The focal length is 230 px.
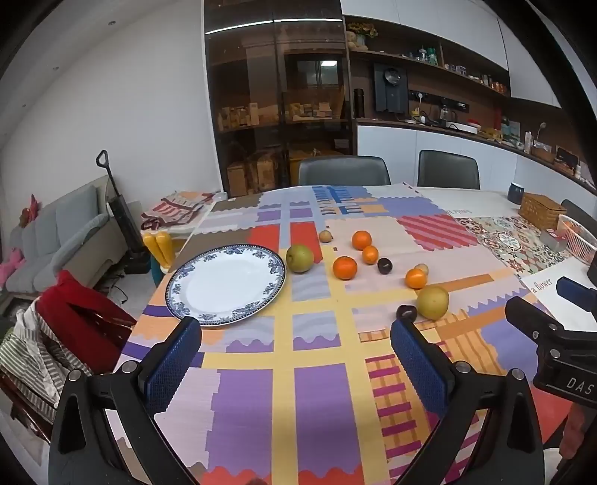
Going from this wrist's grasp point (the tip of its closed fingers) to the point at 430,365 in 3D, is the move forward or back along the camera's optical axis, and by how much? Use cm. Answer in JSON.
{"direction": "back", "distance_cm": 6.3}

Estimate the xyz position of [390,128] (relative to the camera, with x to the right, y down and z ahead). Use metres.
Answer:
(0.537, -0.713, 1.092)

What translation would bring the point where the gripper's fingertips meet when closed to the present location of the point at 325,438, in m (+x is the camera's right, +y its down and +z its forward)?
(0.030, 0.147, 0.040)

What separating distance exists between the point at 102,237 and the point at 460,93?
3.288 meters

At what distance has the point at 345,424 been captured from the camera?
18.2cm

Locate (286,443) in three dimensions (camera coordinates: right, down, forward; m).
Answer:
(-0.010, 0.186, 0.169)

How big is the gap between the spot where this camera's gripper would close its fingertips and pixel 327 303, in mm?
210

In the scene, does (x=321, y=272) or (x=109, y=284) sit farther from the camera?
(x=109, y=284)

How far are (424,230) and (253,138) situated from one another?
1210 millimetres

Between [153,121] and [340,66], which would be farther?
[153,121]

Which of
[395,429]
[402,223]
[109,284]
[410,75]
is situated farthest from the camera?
[109,284]

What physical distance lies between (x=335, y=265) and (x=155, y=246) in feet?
3.959

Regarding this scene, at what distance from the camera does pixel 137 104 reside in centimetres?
119.2

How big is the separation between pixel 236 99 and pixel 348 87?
2.217ft

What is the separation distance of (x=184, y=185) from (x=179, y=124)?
0.499 metres

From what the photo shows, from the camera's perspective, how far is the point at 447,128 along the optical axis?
1108mm

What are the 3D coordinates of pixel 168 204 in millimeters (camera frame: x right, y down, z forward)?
(-900, -348, 1421)

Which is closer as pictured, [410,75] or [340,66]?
[340,66]

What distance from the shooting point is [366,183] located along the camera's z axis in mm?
826

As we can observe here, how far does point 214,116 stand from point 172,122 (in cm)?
52.0

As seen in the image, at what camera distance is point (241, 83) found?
1.075m

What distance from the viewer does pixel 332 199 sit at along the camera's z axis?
0.697m

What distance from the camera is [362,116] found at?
128.2cm

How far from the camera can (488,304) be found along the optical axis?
0.276 metres

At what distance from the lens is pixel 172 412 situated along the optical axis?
18.9cm

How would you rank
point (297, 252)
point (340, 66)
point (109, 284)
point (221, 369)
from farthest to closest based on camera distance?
point (109, 284) → point (340, 66) → point (297, 252) → point (221, 369)

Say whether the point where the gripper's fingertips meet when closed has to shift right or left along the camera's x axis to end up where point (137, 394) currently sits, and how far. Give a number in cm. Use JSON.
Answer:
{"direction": "left", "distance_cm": 5.1}
